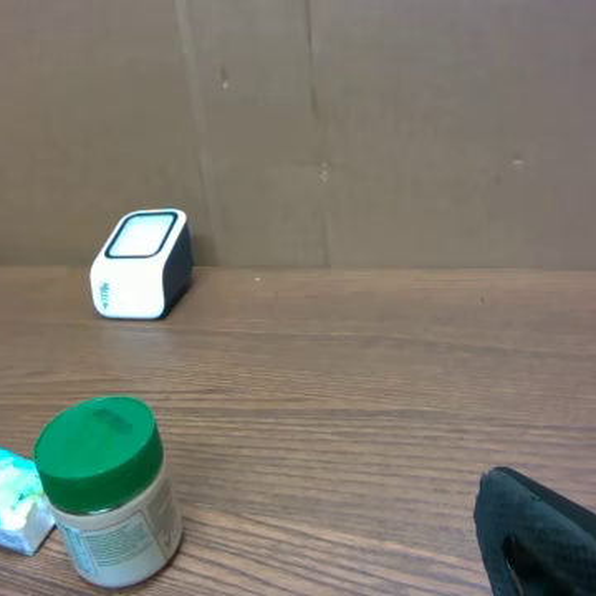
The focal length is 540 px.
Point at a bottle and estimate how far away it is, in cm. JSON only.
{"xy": [98, 449], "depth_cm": 27.3}
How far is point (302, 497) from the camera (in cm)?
33.2
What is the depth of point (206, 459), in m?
0.38
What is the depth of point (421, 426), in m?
0.37
